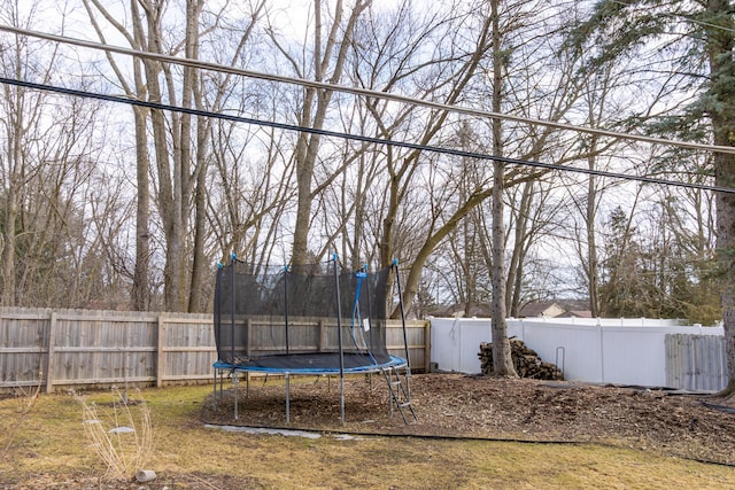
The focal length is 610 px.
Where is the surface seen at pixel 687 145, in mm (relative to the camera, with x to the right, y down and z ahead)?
(2568, -802, 4910)

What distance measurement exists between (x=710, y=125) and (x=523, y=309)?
1136 inches

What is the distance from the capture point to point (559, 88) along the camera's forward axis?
11336 mm

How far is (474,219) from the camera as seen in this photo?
22.8 meters

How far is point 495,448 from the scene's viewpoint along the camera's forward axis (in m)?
6.05

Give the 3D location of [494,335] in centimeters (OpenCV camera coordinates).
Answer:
(223, 159, 1073)

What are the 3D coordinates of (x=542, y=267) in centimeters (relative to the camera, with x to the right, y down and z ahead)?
(794, 104, 2773)

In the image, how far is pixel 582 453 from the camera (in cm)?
580

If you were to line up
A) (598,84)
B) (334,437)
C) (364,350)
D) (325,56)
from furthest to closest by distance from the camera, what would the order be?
1. (325,56)
2. (598,84)
3. (364,350)
4. (334,437)

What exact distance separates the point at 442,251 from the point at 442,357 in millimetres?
11606

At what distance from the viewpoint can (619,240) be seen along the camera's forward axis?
21.0 metres

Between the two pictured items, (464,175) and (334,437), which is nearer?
(334,437)

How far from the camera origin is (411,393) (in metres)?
9.51

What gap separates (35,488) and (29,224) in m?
14.9

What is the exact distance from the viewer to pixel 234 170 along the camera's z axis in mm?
20344

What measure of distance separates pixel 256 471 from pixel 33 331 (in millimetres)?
6347

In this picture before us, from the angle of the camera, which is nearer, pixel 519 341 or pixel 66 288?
pixel 519 341

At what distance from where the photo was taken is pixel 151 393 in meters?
10.0

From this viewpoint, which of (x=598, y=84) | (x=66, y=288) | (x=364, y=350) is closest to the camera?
(x=364, y=350)

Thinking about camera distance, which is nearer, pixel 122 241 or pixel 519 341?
pixel 519 341

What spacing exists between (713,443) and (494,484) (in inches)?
107

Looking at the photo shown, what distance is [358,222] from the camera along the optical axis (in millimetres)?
20750

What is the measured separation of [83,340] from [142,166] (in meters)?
5.15
